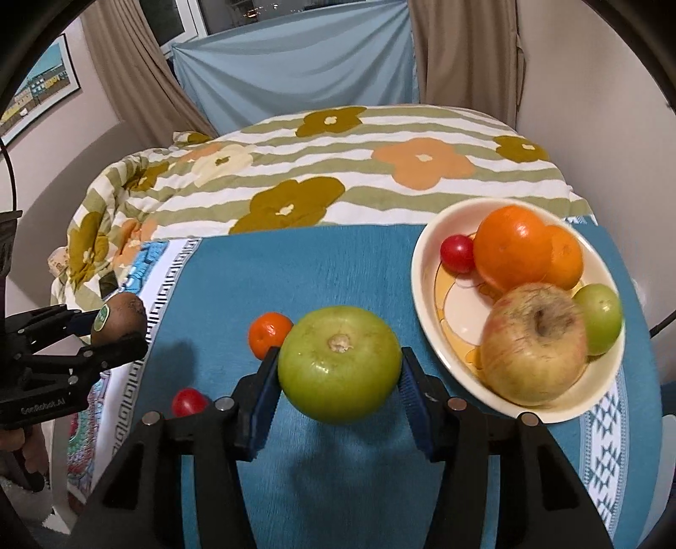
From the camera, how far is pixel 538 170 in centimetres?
52.4

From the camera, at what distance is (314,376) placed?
90mm

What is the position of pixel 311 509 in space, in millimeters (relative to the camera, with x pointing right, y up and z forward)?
(-18, -142, 122)

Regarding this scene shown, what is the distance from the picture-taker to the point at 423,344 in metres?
0.176

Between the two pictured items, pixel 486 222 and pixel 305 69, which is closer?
pixel 486 222

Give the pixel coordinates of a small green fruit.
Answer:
(600, 317)

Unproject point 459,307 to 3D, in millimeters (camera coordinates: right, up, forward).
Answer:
(92, -14, 182)

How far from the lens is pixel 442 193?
55.6 centimetres

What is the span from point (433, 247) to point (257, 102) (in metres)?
1.473

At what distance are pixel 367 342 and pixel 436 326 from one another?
82 mm

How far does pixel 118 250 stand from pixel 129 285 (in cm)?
65.2

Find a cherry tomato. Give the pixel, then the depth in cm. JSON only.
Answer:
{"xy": [455, 254], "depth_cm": 18.4}

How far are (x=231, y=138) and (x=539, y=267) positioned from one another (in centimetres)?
120.2

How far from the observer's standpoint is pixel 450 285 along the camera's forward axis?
19.3cm

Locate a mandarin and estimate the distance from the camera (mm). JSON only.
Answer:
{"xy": [267, 332], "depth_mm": 169}

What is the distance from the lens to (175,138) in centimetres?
118.3

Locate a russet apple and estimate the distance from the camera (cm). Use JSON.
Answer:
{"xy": [535, 351], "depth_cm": 9.8}

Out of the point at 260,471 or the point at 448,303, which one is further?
the point at 448,303

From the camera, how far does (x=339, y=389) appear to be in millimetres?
89

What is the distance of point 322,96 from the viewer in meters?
1.112
